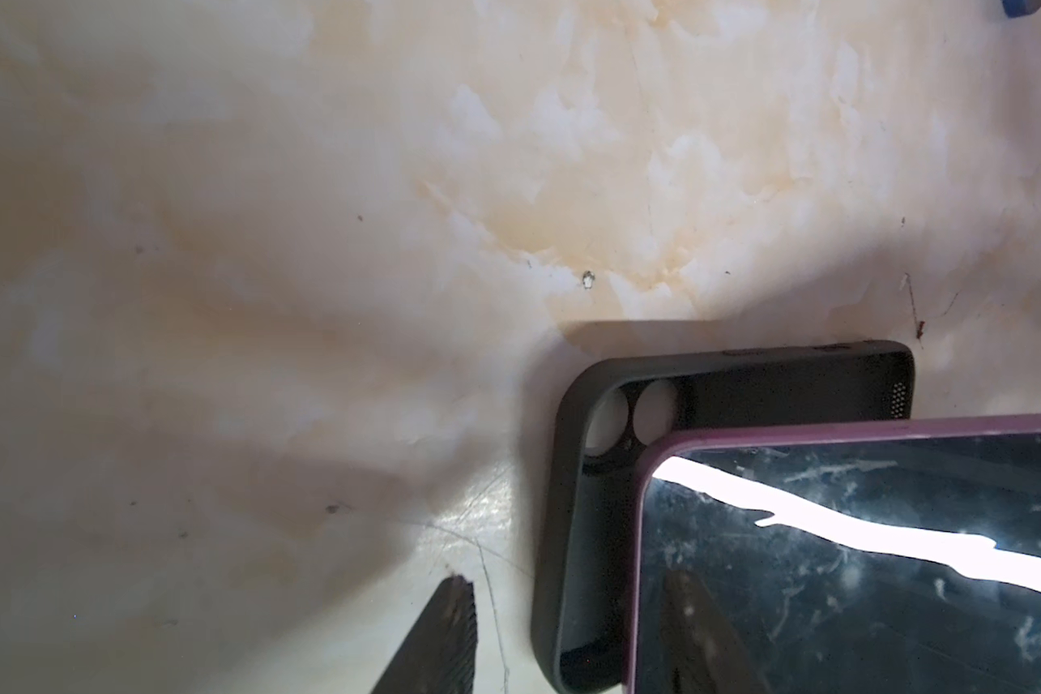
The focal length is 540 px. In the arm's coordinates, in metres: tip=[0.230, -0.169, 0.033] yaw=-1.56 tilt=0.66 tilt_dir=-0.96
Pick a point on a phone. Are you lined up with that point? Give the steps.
Phone: pixel (872, 577)
Where the gripper would land if lowered vertically: (493, 544)
Offset right in the image ≈ 0.076 m
Offset up in the image ≈ -0.012 m
Image right, in the arm's axes = (cos(yaw), sin(yaw)) = (cos(-1.56), sin(-1.56)) = (0.011, -1.000)
Image up, in the arm's axes = (-sin(yaw), cos(yaw)) = (1.000, 0.011)
Move = offset right × image right + offset up × image up = 0.076 × (0.011, -1.000) + (-0.012) × (1.000, 0.011) = (-0.011, -0.076) m
Goal = tip + move = (0.230, -0.169) + (-0.011, -0.076) = (0.219, -0.245) m
Length of the move = √((-0.011)² + (-0.076)²) = 0.077 m
Lined up (within 0.02 m)? 0.077 ≥ 0.02, so no
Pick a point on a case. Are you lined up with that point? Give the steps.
Case: pixel (747, 393)
Where the gripper would land if lowered vertically: (493, 544)
Offset right in the image ≈ 0.076 m
Offset up in the image ≈ 0.020 m
Image right, in the arm's axes = (cos(yaw), sin(yaw)) = (cos(-1.56), sin(-1.56)) = (0.011, -1.000)
Image up, in the arm's axes = (-sin(yaw), cos(yaw)) = (1.000, 0.011)
Move = offset right × image right + offset up × image up = 0.076 × (0.011, -1.000) + 0.020 × (1.000, 0.011) = (0.021, -0.076) m
Goal = tip + move = (0.230, -0.169) + (0.021, -0.076) = (0.251, -0.245) m
Length of the move = √(0.021² + (-0.076)²) = 0.079 m
Lined up (within 0.02 m)? 0.079 ≥ 0.02, so no
